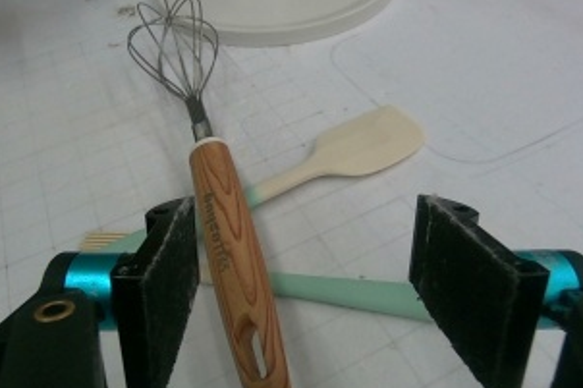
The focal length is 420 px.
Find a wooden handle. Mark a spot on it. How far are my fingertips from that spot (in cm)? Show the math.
Where the fingertips would meet: at (296, 236), depth ≈ 11.2 cm
Wooden handle: at (230, 236), depth ≈ 16.6 cm
Forward = object depth - fingertip depth = 16.6 - 11.2 = 5.4 cm
Right of the fingertips ≈ -2.2 cm
Down from the fingertips ≈ 0.3 cm
Distance = sqrt(forward^2 + right^2 + down^2) = sqrt(5.4^2 + (-2.2)^2 + 0.3^2) = 5.8 cm
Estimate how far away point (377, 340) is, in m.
0.166
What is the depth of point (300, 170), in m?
0.215
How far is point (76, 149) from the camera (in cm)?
25.5
